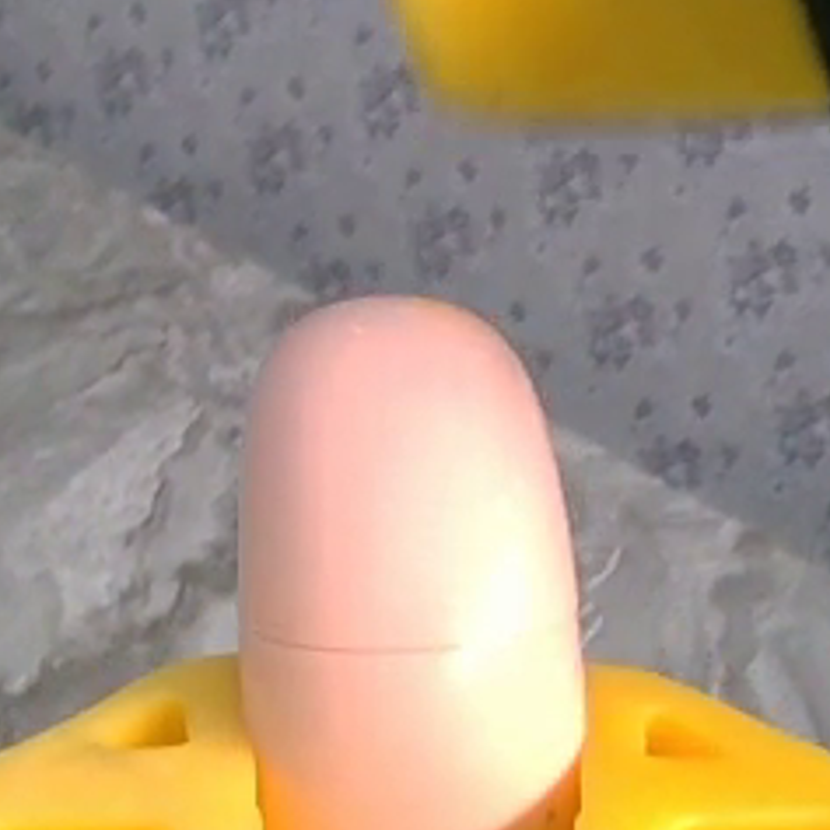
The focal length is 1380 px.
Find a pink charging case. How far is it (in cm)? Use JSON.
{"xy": [415, 625], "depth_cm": 7.4}
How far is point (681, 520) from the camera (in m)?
0.680
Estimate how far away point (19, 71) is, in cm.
90.4
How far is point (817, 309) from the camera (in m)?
0.723
